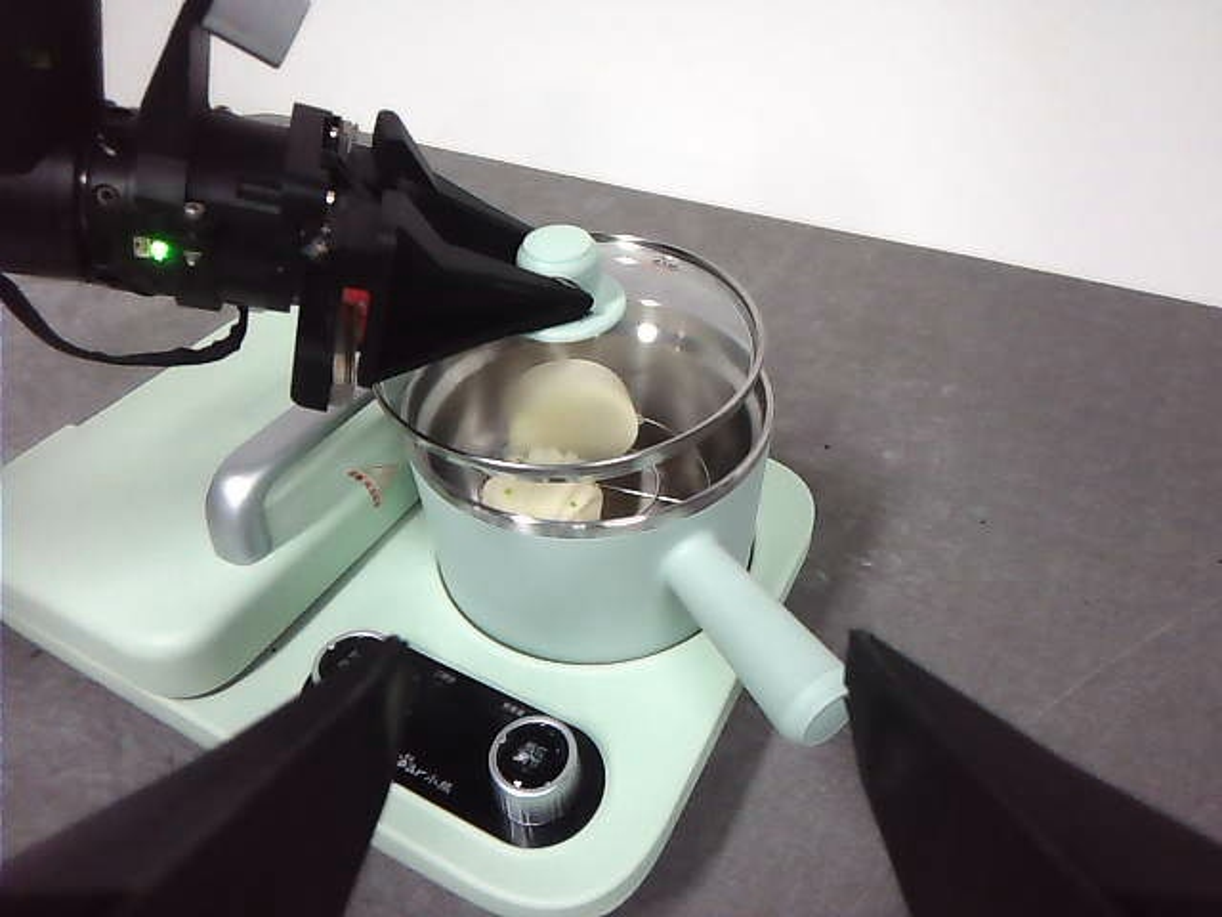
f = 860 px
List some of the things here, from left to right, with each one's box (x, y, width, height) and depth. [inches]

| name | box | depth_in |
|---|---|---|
| light green electric stove | [2, 313, 811, 602] | 14.7 |
| light green saucepan | [376, 227, 470, 516] | 12.9 |

